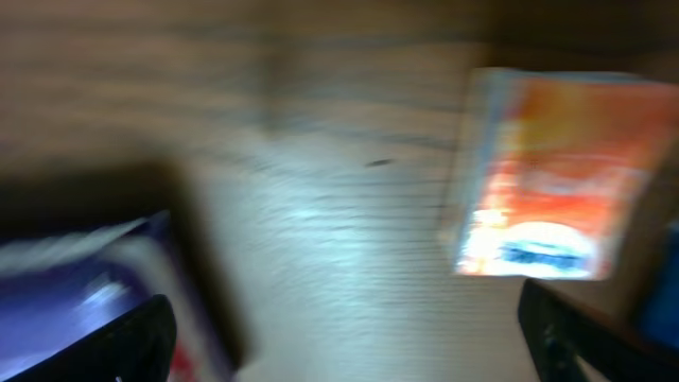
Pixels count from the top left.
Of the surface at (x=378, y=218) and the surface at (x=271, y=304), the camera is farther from the surface at (x=271, y=304).
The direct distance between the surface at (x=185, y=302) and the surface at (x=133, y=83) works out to four inches.
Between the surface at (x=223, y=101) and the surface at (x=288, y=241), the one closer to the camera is the surface at (x=223, y=101).
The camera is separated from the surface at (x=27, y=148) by six inches.
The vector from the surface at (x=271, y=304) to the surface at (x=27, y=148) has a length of five inches.
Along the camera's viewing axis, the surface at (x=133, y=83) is five inches out.
